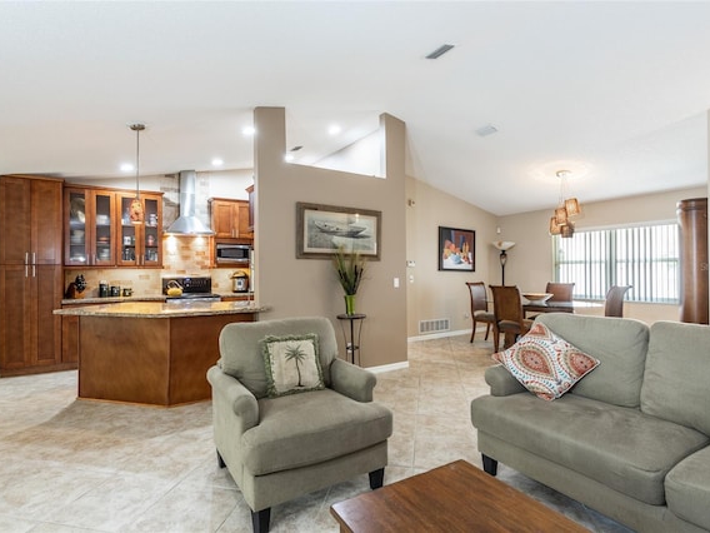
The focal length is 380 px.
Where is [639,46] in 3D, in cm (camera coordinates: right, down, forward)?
(224, -173, 307)

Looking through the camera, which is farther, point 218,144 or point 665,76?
point 218,144

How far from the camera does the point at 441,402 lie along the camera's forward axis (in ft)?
12.2

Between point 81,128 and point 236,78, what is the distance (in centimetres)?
175

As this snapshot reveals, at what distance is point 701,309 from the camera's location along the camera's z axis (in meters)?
4.18

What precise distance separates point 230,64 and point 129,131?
5.59 feet

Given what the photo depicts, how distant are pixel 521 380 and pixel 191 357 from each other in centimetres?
292

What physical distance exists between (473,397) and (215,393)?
2.58m

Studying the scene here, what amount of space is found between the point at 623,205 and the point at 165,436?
7.20 meters

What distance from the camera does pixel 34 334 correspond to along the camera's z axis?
4.70m

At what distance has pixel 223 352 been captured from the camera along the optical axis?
2.38 m

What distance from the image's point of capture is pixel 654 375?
2.13 meters

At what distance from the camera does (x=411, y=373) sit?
15.6 ft

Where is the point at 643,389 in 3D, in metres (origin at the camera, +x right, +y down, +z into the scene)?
(1.59, 0.68, 2.16)

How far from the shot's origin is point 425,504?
1383 mm

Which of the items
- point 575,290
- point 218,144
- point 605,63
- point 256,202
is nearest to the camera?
point 605,63

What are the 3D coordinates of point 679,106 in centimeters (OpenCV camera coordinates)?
(320, -158, 387)

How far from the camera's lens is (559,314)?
2710mm

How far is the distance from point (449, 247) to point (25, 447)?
6.51 metres

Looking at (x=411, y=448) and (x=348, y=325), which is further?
(x=348, y=325)

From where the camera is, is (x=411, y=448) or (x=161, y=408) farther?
(x=161, y=408)

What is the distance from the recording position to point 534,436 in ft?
6.55

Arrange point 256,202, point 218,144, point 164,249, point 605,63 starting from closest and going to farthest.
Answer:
point 605,63 < point 256,202 < point 218,144 < point 164,249
